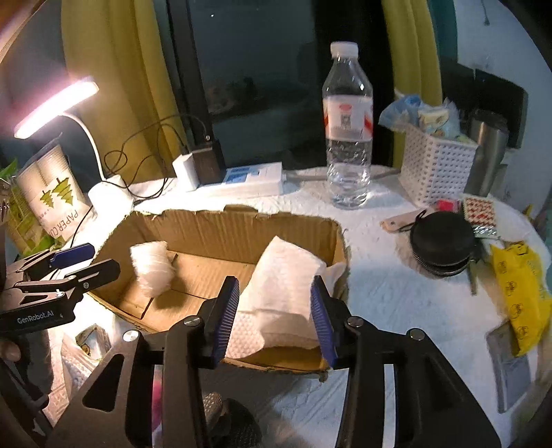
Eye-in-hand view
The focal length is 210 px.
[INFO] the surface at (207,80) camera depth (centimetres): 57
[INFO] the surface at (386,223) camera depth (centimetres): 25
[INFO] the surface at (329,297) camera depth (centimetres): 10
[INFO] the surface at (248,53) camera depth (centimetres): 55
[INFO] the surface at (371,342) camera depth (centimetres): 6
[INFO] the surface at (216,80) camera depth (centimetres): 58
